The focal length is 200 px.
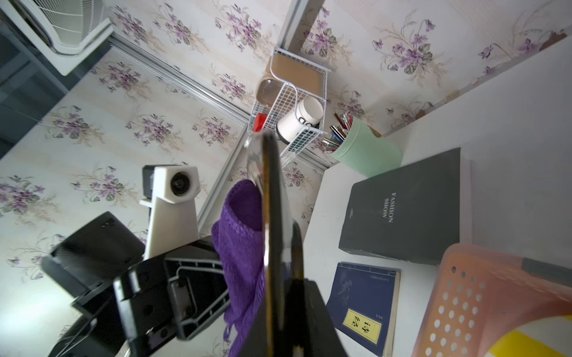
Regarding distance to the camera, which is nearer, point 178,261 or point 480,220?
point 178,261

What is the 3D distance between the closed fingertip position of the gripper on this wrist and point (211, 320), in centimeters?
10.4

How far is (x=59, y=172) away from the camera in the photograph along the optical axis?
1.981 ft

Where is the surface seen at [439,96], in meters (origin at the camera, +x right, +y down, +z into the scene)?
(0.373, -0.185, 0.494)

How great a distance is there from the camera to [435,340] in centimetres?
22.4

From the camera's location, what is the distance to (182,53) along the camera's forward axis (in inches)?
27.46

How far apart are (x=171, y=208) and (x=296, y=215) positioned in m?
0.709

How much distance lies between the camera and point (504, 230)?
26.7 cm

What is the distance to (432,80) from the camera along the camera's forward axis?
0.473 meters

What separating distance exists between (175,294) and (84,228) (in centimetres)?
12.7

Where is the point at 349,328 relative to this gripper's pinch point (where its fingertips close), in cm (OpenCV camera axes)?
(12.3, 23.6, 31.2)

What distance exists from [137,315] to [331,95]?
2.092 feet

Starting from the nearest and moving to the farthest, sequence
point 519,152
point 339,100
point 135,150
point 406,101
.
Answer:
point 519,152 → point 406,101 → point 339,100 → point 135,150

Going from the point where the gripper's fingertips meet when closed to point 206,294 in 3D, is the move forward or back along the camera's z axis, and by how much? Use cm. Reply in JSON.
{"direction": "forward", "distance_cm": 7.6}

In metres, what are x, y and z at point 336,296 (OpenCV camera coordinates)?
(0.117, 0.267, 0.482)

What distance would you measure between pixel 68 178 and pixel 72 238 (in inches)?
24.45

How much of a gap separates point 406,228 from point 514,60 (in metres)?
0.363

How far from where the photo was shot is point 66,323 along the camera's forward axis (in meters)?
0.539

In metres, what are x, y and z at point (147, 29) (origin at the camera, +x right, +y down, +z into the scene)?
(-0.464, -0.456, 0.662)

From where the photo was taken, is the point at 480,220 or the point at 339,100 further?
the point at 339,100

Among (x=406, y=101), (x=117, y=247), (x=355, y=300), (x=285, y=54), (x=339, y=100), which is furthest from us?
(x=339, y=100)

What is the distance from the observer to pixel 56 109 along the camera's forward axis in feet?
2.077

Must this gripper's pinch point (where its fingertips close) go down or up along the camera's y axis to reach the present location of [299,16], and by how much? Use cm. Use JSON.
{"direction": "up", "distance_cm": 37.0}

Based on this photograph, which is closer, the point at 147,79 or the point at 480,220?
the point at 480,220

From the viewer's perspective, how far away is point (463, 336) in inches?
9.11

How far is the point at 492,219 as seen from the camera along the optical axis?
285 millimetres

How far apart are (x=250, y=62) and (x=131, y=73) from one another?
0.476 metres
